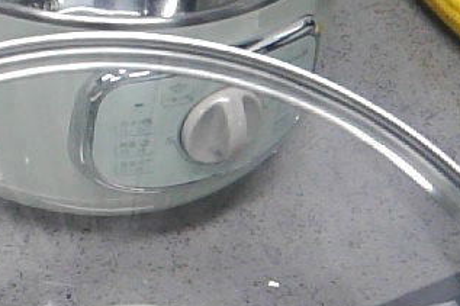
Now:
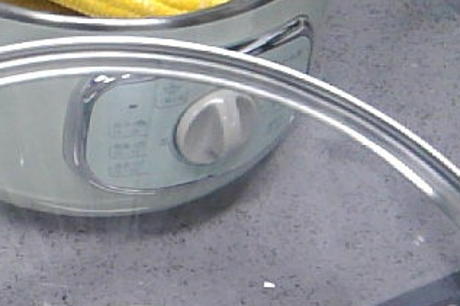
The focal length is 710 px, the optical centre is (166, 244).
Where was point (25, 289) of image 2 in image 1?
[30, 287]
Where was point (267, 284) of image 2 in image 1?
[272, 284]
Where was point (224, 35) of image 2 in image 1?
[229, 34]
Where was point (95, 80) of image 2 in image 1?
[101, 79]
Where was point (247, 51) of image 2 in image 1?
[252, 50]
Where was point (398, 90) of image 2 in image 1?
[402, 90]
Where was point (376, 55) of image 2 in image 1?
[381, 55]
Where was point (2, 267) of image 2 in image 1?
[7, 265]
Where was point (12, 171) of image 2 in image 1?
[17, 169]
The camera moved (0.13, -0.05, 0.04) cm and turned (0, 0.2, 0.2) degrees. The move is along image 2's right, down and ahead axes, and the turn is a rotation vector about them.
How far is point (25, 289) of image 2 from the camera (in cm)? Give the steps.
Match in image 1: (30, 287)
Lens distortion: small
With the camera's turn undone = (30, 287) rotated by (0, -0.2, -0.2) degrees = (28, 288)
Disparity in x = 28 - 25 = 3 px, too small to triangulate
Estimated depth ≈ 35.3 cm
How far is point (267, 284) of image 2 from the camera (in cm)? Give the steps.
Match in image 1: (272, 284)
Lens distortion: small
With the camera's turn undone = (272, 284) rotated by (0, -0.2, -0.2) degrees = (270, 284)
Disparity in x = 270 - 267 = 3 px, too small to triangulate
Estimated depth ≈ 36.9 cm
